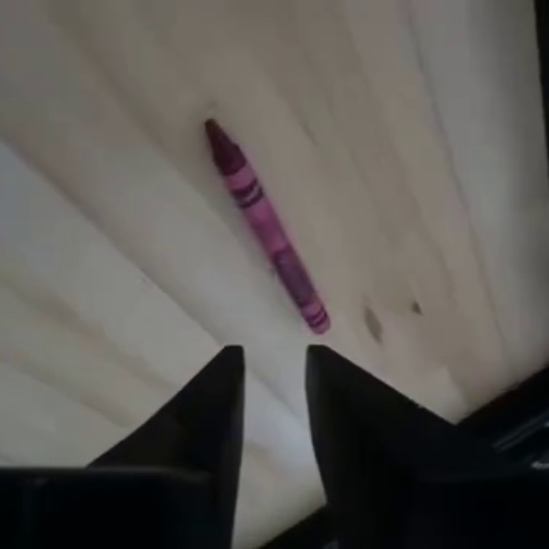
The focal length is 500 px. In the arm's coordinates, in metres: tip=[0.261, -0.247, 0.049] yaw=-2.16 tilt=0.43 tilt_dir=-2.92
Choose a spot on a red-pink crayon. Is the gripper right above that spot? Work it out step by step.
Red-pink crayon: at (266, 226)
Where the gripper would land: (210, 235)
Gap right in the picture ≈ 0.018 m
Gap up in the picture ≈ 0.000 m
Picture right, in the arm's axes = (cos(yaw), sin(yaw)) = (cos(-2.16), sin(-2.16)) = (-0.556, -0.831)
Picture up, in the arm's axes = (-sin(yaw), cos(yaw)) = (0.831, -0.556)
Move = gap right × picture right + gap up × picture up = 0.018 × (-0.556, -0.831) + 0.000 × (0.831, -0.556) = (-0.010, -0.015) m
Target = tip + move = (0.261, -0.247) + (-0.010, -0.015) = (0.251, -0.262) m
Distance to move = √((-0.010)² + (-0.015)²) = 0.018 m
Lined up (within 0.02 m)? 0.018 < 0.02, so yes
